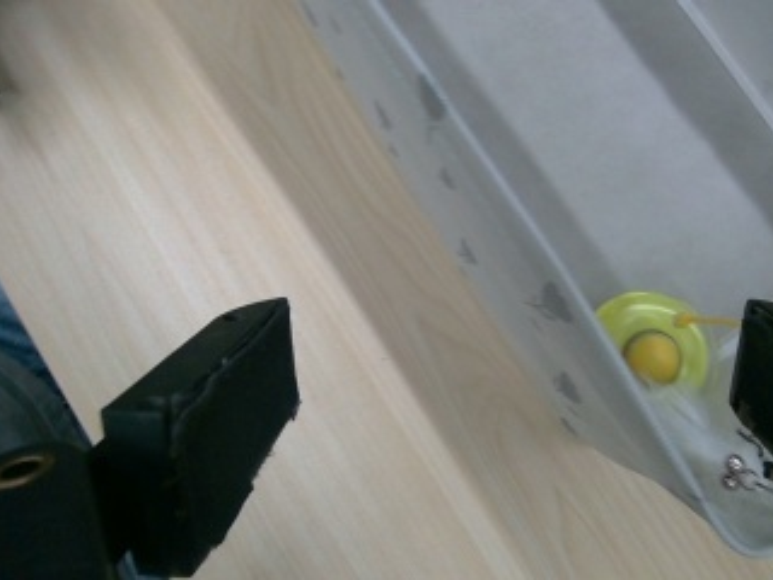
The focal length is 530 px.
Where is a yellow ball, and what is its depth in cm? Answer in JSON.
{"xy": [651, 351], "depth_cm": 35.6}
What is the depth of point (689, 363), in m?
0.36
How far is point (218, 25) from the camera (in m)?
0.41
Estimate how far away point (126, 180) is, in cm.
39.0
